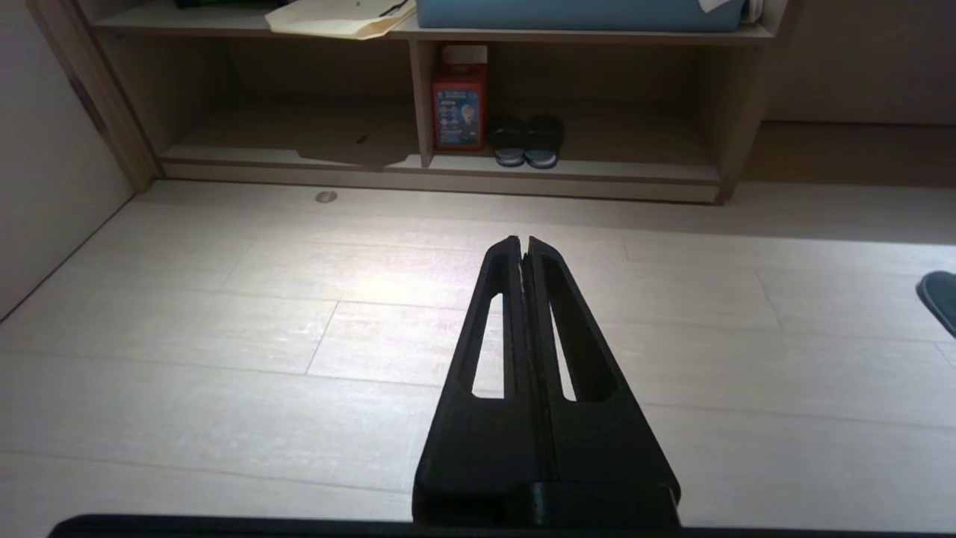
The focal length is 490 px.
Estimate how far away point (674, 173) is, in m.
1.291
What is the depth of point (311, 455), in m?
0.794
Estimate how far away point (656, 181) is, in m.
1.280
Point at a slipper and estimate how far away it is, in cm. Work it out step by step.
Location: (506, 135)
Endpoints: (488, 140), (526, 140)
Size in the image = 526 - 488 = 38 px
Actual size ≈ 10.8 cm
Distance = focal length × actual size / size in the image = 490 × 10.8 / 38 = 139.3 cm
